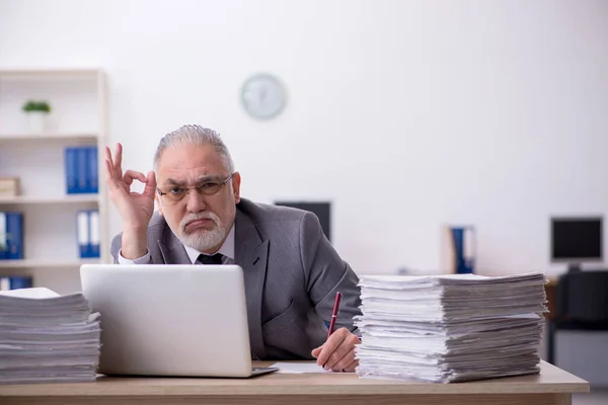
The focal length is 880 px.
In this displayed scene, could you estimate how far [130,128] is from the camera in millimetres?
6090

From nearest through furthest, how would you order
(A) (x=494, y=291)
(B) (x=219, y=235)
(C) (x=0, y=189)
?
(A) (x=494, y=291), (B) (x=219, y=235), (C) (x=0, y=189)

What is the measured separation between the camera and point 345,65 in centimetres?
614

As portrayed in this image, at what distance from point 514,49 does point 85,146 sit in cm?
305

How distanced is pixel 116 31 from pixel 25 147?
1.01 m

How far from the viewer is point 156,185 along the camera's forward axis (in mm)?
2447

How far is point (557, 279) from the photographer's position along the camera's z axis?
560 centimetres

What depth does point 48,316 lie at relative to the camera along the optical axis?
1.73 meters

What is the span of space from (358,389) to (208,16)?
4.83 m

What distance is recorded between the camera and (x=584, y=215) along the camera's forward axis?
6234 millimetres

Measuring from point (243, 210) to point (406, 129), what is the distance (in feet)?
12.0

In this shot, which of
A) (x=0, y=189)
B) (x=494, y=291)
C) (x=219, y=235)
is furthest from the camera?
(x=0, y=189)

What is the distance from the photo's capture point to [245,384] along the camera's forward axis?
168 centimetres

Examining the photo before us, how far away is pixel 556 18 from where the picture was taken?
622 cm

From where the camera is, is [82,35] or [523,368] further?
[82,35]

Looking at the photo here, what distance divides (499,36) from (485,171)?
3.12 feet

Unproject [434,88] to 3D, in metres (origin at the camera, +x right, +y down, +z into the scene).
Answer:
(0.91, -0.80, 6.16)

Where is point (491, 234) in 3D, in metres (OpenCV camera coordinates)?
(1.32, 0.22, 6.18)

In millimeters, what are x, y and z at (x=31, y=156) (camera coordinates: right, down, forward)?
(-1876, -318, 6086)

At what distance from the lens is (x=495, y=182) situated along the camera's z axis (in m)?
6.16

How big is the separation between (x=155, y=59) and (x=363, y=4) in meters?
1.49

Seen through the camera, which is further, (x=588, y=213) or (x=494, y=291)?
(x=588, y=213)
